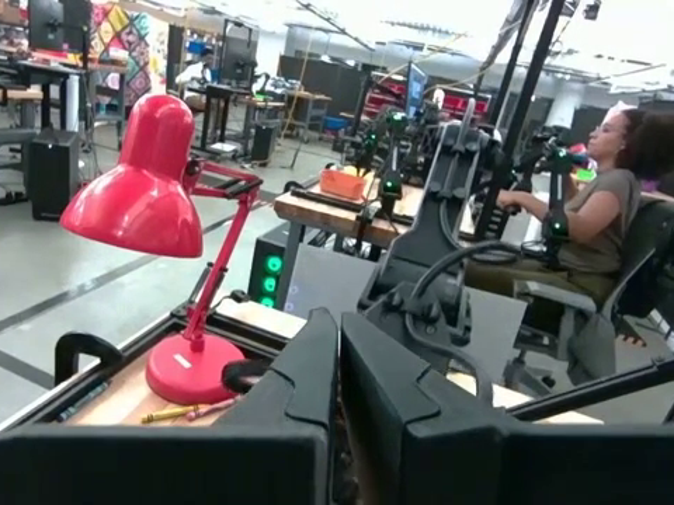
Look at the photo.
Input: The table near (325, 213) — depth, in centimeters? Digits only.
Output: 177.0
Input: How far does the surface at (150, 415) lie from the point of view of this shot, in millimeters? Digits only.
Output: 567
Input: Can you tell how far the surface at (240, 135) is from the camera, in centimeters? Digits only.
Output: 585.5
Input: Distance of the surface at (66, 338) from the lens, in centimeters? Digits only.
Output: 61.3
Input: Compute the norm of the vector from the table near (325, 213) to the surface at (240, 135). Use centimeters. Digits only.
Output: 447.8
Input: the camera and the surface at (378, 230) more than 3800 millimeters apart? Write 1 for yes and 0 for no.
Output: 0
